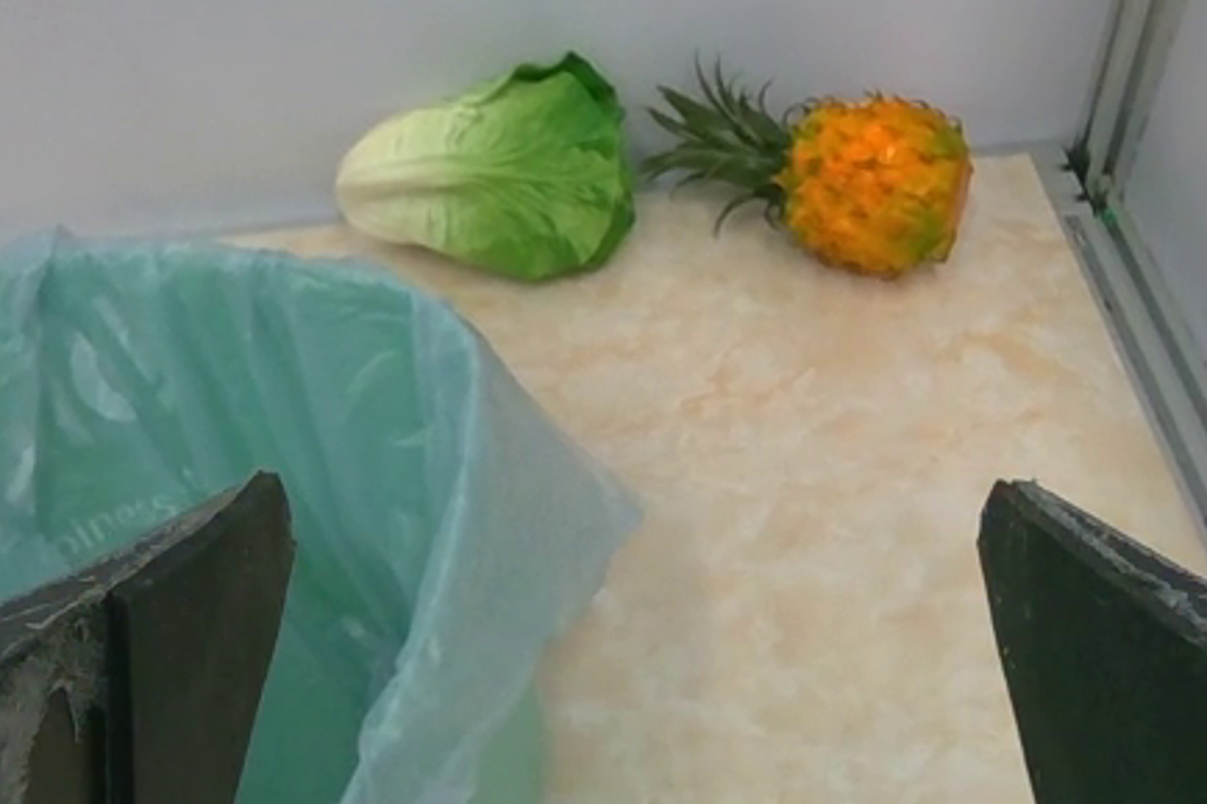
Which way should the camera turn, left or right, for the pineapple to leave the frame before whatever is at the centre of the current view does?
Left.
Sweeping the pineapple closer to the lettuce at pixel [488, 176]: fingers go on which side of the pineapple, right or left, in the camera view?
Right.
